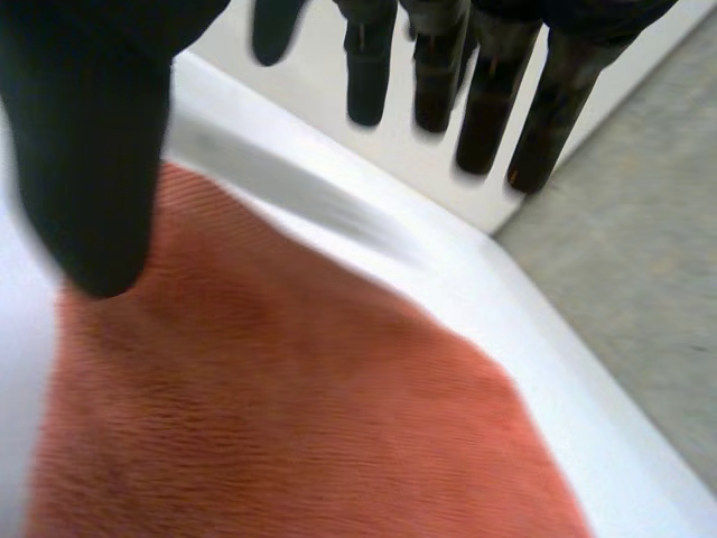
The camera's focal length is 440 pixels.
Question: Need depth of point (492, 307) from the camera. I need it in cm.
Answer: 47 centimeters

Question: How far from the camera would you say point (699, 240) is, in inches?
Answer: 22 inches

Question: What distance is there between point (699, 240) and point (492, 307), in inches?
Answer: 13 inches

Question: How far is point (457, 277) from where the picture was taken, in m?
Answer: 0.47 meters

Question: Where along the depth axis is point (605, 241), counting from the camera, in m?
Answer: 0.66 meters

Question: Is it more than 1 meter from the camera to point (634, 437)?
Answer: nope

